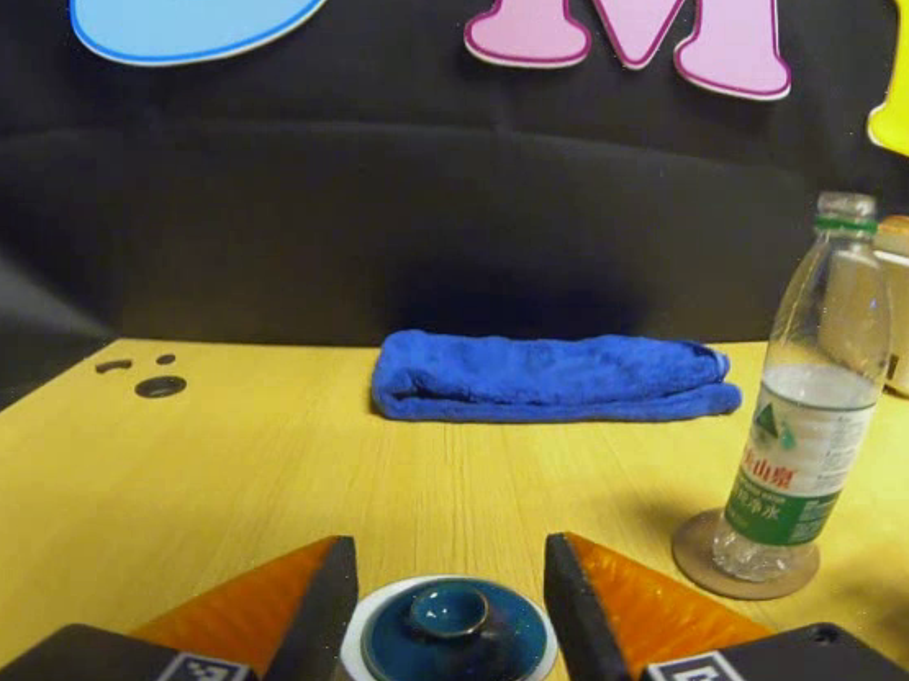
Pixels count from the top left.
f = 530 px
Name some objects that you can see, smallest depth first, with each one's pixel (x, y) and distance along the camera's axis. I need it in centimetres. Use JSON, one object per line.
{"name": "clear plastic bottle", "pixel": [827, 354], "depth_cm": 18.3}
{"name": "brown round coaster", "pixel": [691, 544], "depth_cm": 26.4}
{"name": "blue towel", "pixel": [418, 375], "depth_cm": 46.9}

